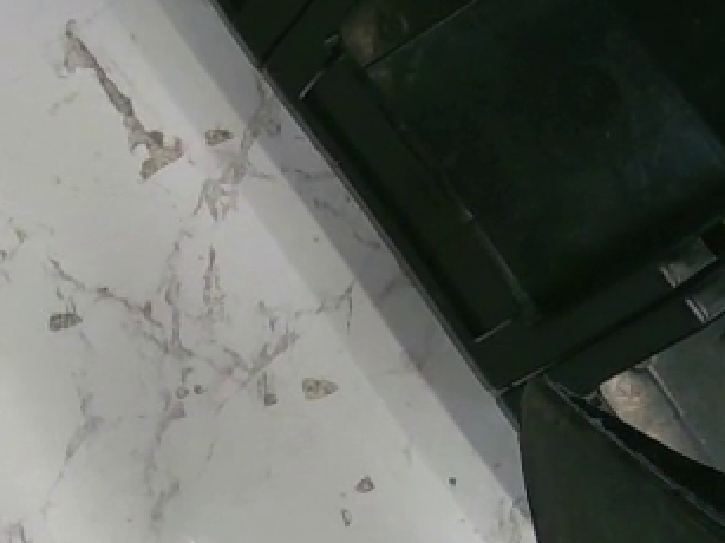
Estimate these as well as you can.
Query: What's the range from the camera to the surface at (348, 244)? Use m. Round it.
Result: 0.31m or so.
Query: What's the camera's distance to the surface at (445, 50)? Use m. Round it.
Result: Depth: 0.32m.
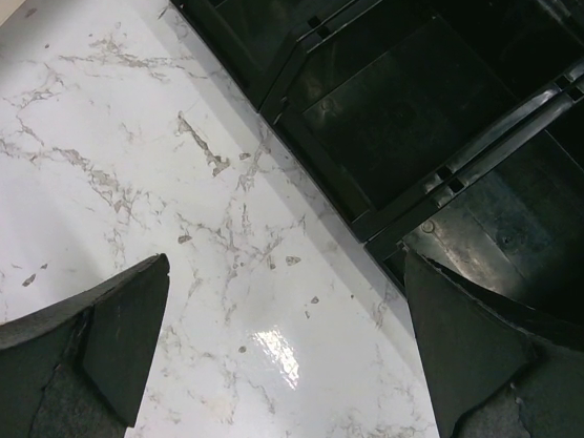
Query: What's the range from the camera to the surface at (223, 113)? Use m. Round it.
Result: 0.33m or so.
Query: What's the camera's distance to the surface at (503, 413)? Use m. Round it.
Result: Depth: 0.08m.
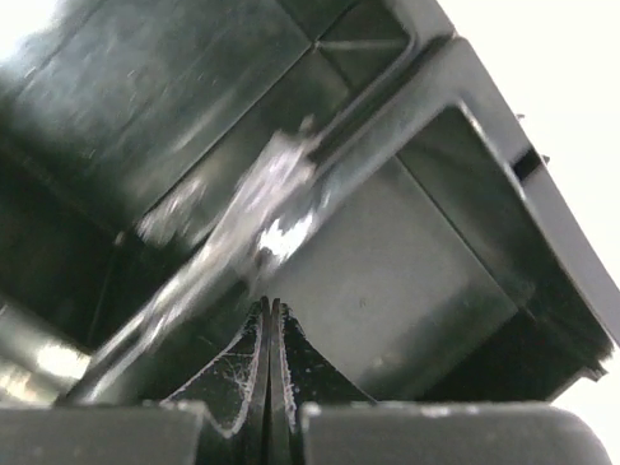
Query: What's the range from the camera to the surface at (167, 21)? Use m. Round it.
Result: 0.17m or so.
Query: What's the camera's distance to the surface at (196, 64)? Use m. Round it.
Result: Depth: 0.18m.
